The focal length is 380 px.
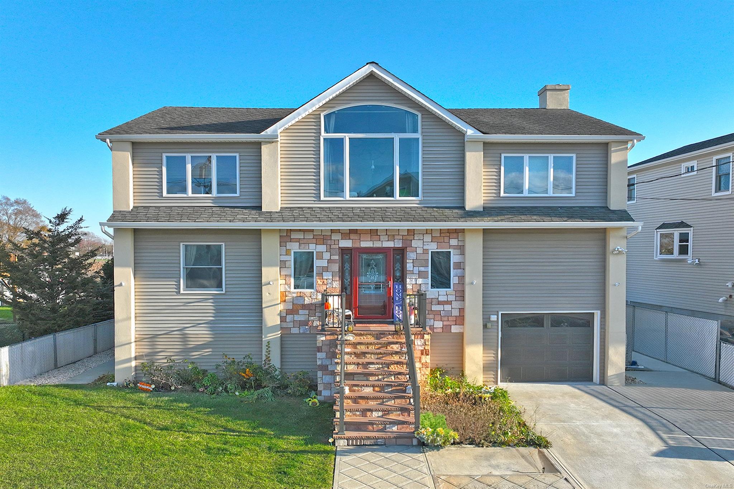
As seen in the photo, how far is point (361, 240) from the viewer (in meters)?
10.4

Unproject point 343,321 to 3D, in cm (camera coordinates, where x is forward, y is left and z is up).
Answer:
(893, 55, -180)

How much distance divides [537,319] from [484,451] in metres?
4.96

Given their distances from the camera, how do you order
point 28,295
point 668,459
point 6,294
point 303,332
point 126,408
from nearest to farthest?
point 668,459 → point 126,408 → point 303,332 → point 28,295 → point 6,294

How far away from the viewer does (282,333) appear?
10.3 meters

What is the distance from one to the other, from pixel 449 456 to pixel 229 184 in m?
8.47

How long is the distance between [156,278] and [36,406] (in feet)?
11.9

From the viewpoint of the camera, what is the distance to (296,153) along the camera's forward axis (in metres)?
10.5

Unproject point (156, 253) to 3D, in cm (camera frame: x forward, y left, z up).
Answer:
(1040, 569, -23)

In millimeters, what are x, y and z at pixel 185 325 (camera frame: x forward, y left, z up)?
(10391, 4912, -2178)

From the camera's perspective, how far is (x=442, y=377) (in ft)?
33.4

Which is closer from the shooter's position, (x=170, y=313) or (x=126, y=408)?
(x=126, y=408)

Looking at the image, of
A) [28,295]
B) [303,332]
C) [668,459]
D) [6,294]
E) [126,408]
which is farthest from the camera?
[6,294]

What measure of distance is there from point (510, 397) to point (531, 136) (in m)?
6.77

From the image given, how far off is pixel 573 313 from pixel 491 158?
16.1 ft

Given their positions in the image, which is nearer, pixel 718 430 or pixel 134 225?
pixel 718 430

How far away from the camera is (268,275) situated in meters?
10.3

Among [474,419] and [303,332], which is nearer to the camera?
[474,419]

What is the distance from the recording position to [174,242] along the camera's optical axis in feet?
34.1

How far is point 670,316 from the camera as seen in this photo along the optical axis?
41.6 ft

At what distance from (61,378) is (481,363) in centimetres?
1166

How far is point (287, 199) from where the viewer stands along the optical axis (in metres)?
10.5

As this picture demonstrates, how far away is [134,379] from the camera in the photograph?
10.2m
